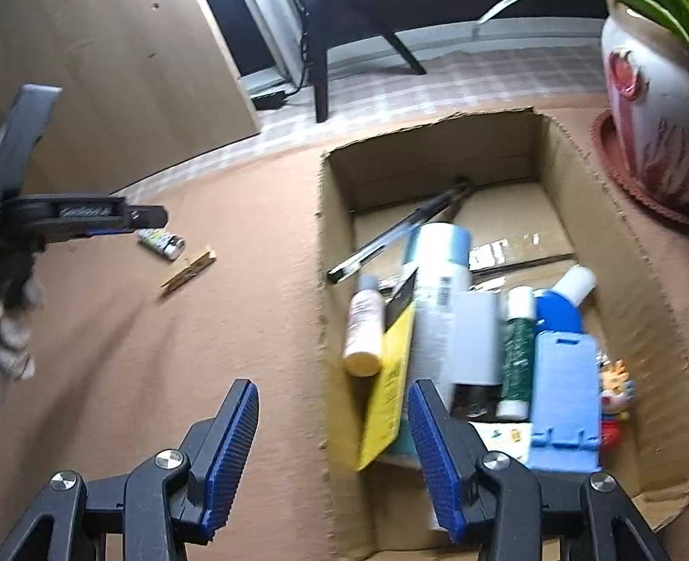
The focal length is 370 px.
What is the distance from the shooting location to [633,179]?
0.24m

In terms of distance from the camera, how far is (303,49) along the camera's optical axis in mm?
436

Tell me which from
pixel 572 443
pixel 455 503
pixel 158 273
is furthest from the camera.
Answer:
pixel 158 273

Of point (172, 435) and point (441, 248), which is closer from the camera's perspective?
point (441, 248)

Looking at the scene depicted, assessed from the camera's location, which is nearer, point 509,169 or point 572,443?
point 572,443

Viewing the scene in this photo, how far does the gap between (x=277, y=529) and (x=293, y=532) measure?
11 millimetres

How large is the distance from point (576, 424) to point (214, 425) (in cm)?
15.7

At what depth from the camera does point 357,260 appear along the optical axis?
0.21 meters

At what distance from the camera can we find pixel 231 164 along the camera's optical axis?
40.4 centimetres

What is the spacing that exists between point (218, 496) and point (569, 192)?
257 millimetres

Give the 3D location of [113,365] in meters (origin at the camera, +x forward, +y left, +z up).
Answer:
(0.299, 0.219, -0.080)

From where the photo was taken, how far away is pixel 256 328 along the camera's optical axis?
273 millimetres

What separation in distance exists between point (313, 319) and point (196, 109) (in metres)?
0.32

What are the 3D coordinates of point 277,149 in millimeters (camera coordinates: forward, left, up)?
(398, 75, 148)

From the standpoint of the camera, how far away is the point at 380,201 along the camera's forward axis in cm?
29.0

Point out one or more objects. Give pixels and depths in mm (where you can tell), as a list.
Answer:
- potted spider plant (686,113)
- cardboard box (650,331): 143 mm
- pen (396,234): 226 mm

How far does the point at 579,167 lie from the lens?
19.7 cm

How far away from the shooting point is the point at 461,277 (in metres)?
0.21
